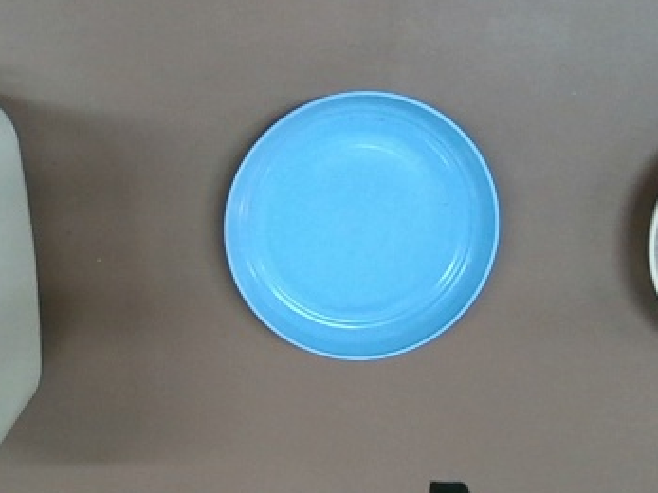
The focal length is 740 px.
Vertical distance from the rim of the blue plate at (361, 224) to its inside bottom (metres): 0.014 m
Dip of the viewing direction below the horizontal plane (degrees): 75°
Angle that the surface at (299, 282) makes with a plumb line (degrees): 89°
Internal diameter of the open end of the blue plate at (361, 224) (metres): 0.186 m
